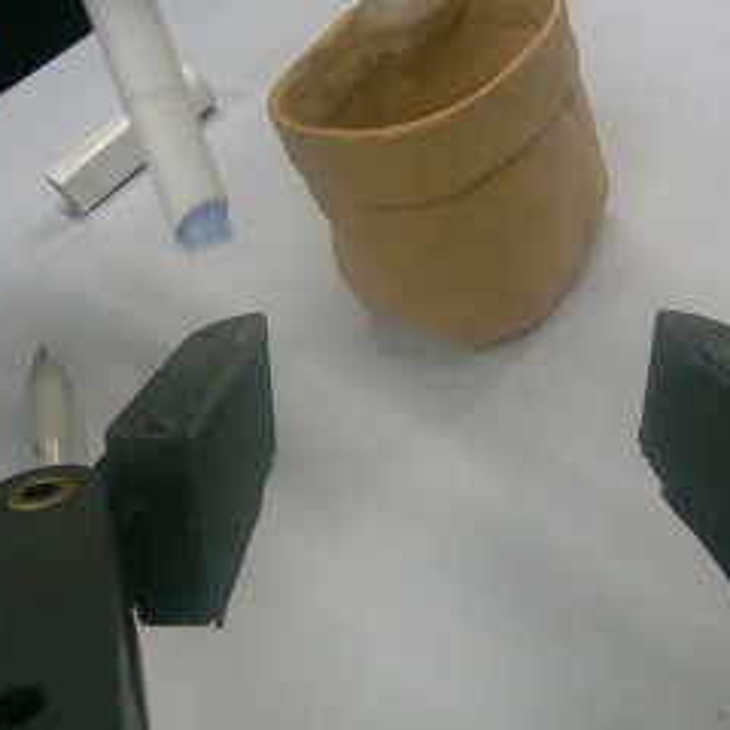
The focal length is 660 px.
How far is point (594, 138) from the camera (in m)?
0.185
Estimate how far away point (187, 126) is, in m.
0.130
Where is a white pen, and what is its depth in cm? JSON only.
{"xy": [50, 381], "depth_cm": 23.4}
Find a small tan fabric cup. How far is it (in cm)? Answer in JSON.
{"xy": [439, 135], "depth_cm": 13.7}
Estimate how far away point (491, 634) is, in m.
0.145
